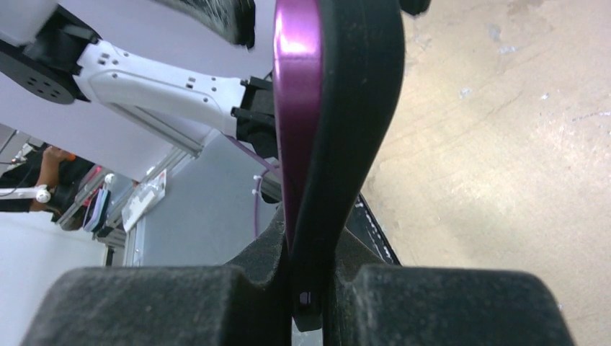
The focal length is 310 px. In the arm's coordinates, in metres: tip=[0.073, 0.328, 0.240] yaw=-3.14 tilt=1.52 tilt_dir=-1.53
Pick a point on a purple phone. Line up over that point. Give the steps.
Purple phone: pixel (295, 86)
Spot straight below the gripper: (453, 302)
Offset right in the picture ~ 0.059 m, ignoring height (the point only appears left of the landing spot because of the viewpoint)
Offset up in the picture ~ -0.033 m, ignoring height (the point only appears above the landing spot because of the viewpoint)
Picture right, in the arm's axes = (cos(yaw), sin(yaw)) = (cos(-3.14), sin(-3.14)) = (-1.000, -0.002)
Picture up, in the arm's axes = (-sin(yaw), cos(yaw)) = (0.002, -1.000)
Move = offset right * picture right + offset up * picture up = 0.059 * (-1.000, -0.002) + (-0.033) * (0.002, -1.000) = (-0.059, 0.033) m
Goal = tip + move = (0.073, 0.328) + (-0.059, 0.033) = (0.014, 0.361) m
Distance to move = sqrt((-0.059)**2 + 0.033**2) = 0.068 m
Already lined up (within 0.02 m)? 0.068 >= 0.02, so no
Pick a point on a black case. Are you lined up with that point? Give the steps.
Black case: pixel (357, 108)
Spot straight below the gripper: (453, 302)
Offset right in the picture ~ 0.066 m, ignoring height (the point only appears left of the landing spot because of the viewpoint)
Offset up in the picture ~ -0.037 m, ignoring height (the point only appears above the landing spot because of the viewpoint)
Picture right, in the arm's axes = (cos(yaw), sin(yaw)) = (cos(-3.14), sin(-3.14)) = (-1.000, -0.002)
Picture up, in the arm's axes = (-sin(yaw), cos(yaw)) = (0.002, -1.000)
Move = offset right * picture right + offset up * picture up = 0.066 * (-1.000, -0.002) + (-0.037) * (0.002, -1.000) = (-0.066, 0.037) m
Goal = tip + move = (0.073, 0.328) + (-0.066, 0.037) = (0.007, 0.365) m
Distance to move = sqrt((-0.066)**2 + 0.037**2) = 0.076 m
Lined up (within 0.02 m)? 0.076 >= 0.02, so no
